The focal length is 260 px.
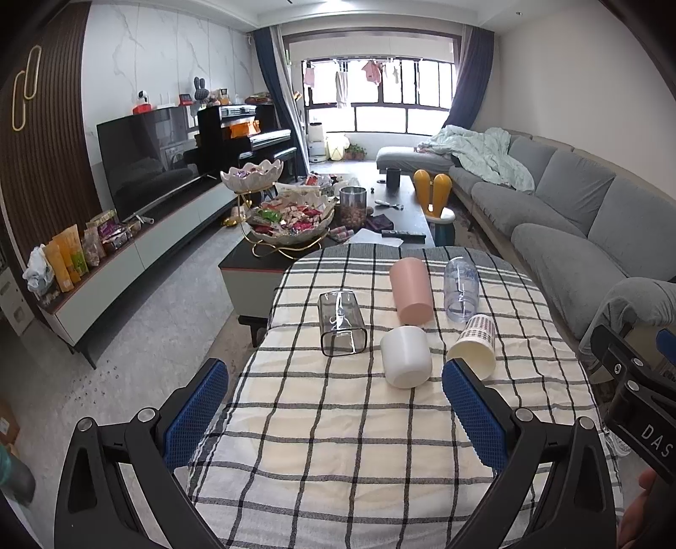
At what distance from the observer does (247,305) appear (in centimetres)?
87.1

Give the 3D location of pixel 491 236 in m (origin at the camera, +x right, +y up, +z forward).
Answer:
(0.979, 0.315, 1.394)

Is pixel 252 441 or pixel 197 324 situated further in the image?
pixel 197 324

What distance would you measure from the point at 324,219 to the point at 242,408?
63.9 cm

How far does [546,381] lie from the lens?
0.295 m

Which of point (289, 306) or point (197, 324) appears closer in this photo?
point (289, 306)

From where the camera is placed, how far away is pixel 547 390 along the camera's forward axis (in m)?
0.283

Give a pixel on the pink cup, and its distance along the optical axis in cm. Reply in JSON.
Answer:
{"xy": [411, 290], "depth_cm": 41.4}

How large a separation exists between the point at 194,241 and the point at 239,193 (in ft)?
4.955

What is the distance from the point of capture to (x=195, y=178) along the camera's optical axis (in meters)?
2.020

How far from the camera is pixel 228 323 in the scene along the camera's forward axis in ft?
3.793

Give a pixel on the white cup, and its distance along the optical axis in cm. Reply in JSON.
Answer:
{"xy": [407, 357], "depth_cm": 31.3}

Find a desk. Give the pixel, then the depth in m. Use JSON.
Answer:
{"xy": [338, 444], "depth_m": 0.273}

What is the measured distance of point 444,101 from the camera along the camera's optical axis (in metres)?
3.424

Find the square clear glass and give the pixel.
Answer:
(341, 323)

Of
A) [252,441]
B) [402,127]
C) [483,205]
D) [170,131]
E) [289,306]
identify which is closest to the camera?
[252,441]

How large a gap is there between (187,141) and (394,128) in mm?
3645

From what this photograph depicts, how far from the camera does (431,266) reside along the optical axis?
56.3cm

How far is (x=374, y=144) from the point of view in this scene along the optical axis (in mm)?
4221

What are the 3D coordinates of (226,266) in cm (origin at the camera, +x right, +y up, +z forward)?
(-35.1, 6.6, 78.4)

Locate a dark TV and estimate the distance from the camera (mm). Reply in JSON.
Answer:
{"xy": [148, 156], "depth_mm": 1383}

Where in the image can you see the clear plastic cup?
[462, 284]

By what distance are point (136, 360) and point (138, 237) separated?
28.24 inches
